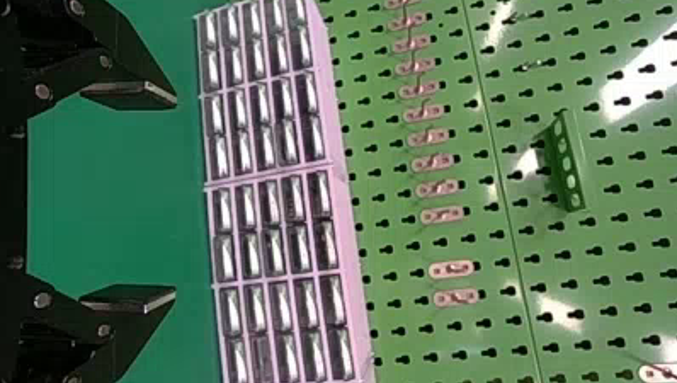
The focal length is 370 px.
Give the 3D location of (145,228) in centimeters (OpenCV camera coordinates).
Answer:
(-24.9, 4.8, 46.9)

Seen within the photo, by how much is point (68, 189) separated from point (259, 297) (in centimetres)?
30.1

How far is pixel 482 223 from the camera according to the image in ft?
2.179

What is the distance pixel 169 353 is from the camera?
471 mm

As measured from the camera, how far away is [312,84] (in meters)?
0.603

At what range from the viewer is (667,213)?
0.603 m

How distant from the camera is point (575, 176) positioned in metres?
0.591

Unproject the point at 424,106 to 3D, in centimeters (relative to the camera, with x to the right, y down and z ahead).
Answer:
(16.7, -16.5, 71.9)

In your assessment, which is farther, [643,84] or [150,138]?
[643,84]

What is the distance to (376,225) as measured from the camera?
707 millimetres

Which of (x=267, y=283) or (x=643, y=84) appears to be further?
(x=643, y=84)

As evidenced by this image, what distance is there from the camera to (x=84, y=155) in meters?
0.396

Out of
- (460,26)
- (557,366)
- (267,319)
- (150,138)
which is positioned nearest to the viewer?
(150,138)

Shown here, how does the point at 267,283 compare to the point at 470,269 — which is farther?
the point at 470,269

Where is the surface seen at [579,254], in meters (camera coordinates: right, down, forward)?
(0.410, 0.107, 0.622)

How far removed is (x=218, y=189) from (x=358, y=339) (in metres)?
0.332

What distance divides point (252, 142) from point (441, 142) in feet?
1.148

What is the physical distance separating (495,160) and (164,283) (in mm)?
584

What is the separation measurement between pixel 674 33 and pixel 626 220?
34.3 centimetres

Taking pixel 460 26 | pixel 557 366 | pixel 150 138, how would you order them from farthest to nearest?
1. pixel 460 26
2. pixel 557 366
3. pixel 150 138

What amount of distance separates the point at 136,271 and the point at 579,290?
2.225ft

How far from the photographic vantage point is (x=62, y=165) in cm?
36.8

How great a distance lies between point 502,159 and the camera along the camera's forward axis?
0.674m
